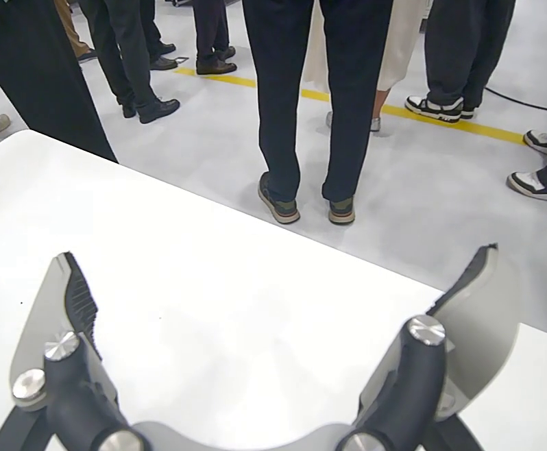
Q1. Find the depth of the spot at (533, 8).
A1. 2.91 m.

Q2. What's the range from the camera to the spot at (298, 53)?
A2. 0.88 m.

Q3. Depth of the spot at (289, 214) from the viewer?
A3. 1.24 m.

Q4. How far off is the spot at (511, 214) from whoever took this picture?
A4. 1.23 m.

